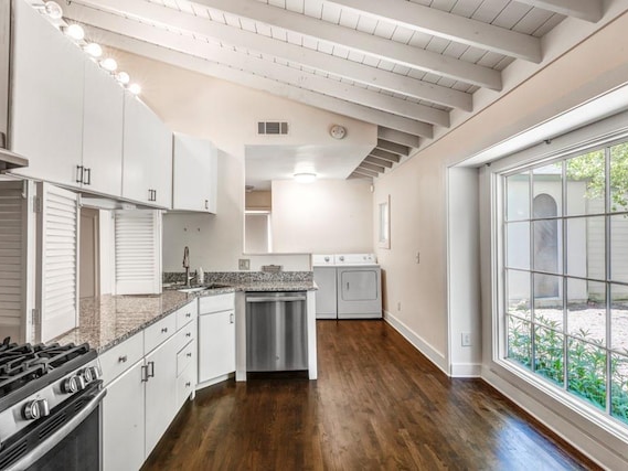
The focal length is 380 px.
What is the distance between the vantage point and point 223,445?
7.48 feet

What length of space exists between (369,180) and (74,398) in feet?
20.2

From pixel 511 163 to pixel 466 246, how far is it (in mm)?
816

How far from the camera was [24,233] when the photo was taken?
4.98 feet

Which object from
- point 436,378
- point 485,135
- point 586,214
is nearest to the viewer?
point 586,214

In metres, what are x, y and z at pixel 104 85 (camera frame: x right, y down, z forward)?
(-1.14, -0.82, 2.03)

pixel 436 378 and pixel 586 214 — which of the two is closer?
pixel 586 214

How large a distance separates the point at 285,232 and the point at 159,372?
15.9 ft

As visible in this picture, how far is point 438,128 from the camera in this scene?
3.63 metres

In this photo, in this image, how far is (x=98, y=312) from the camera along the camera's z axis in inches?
87.5

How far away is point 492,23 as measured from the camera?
2077 mm

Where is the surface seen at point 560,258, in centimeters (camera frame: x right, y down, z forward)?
(161, 15, 252)

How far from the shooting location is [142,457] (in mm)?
1908

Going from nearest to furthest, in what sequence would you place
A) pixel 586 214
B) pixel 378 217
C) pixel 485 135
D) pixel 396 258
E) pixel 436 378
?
pixel 586 214 < pixel 485 135 < pixel 436 378 < pixel 396 258 < pixel 378 217

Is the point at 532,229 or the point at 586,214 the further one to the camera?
the point at 532,229

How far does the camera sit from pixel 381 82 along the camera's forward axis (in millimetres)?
2934

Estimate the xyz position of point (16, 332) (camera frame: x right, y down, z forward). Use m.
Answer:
(-1.22, 0.40, 1.52)

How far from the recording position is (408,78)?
2933 mm

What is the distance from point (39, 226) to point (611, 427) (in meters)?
2.94

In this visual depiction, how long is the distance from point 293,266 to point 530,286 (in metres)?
2.11

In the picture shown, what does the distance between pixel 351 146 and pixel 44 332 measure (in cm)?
325

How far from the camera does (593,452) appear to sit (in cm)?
209

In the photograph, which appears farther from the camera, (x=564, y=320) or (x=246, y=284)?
(x=246, y=284)
